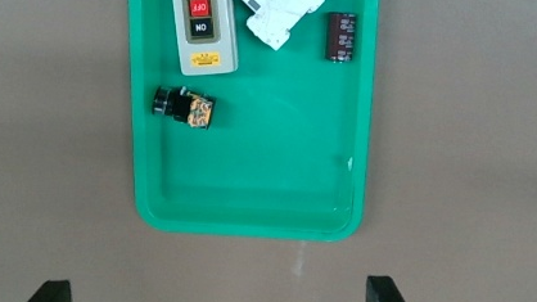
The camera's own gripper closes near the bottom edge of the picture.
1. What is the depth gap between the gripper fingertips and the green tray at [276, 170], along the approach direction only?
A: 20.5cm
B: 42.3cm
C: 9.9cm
B
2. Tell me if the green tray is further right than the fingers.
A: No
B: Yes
B
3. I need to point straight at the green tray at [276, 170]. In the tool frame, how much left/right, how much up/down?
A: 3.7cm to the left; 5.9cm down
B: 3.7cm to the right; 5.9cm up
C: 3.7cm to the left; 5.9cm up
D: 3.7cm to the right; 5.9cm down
D
